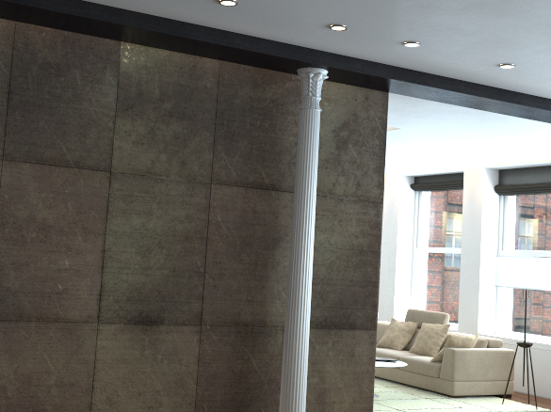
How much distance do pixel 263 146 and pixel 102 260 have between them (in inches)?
58.2

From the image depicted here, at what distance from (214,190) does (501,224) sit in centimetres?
707

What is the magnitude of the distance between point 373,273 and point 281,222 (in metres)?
0.94

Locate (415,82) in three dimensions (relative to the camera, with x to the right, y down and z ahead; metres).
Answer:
(1.07, -0.94, 6.37)

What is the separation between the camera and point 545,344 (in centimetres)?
1076

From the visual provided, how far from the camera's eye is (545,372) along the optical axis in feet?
35.2

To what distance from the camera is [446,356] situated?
10.1m

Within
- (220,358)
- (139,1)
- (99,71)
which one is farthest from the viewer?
(220,358)

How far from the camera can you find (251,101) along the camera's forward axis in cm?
612

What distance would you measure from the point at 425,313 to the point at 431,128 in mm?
3577

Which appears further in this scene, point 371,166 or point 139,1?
point 371,166

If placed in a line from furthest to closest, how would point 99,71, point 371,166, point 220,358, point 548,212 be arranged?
1. point 548,212
2. point 371,166
3. point 220,358
4. point 99,71

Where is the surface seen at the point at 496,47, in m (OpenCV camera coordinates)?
(1.47, -1.06, 5.59)

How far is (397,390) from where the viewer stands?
10.3m

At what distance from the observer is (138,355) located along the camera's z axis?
563 centimetres

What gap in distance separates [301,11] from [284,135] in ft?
4.59

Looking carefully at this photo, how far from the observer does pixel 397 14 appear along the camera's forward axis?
4982mm

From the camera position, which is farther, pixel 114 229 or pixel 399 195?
pixel 399 195

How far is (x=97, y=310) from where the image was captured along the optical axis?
216 inches

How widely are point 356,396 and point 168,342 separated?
1659mm

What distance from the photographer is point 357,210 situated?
6586 millimetres

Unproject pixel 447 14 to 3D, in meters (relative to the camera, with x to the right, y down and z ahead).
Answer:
(1.01, -1.13, 4.93)

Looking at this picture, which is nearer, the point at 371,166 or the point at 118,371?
the point at 118,371
